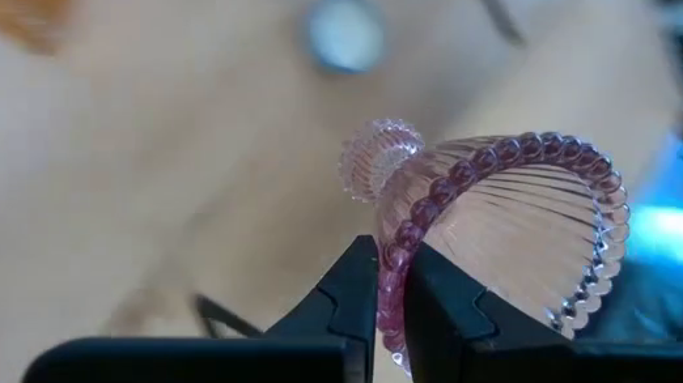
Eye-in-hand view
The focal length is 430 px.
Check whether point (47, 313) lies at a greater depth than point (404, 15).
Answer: nope
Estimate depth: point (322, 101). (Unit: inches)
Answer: 14.7 inches
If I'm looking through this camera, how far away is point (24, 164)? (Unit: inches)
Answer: 10.9 inches
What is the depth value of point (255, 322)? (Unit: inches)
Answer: 14.9 inches
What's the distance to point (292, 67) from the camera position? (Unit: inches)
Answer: 14.0 inches
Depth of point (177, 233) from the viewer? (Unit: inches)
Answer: 13.1 inches
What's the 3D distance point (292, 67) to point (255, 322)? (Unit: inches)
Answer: 8.9 inches
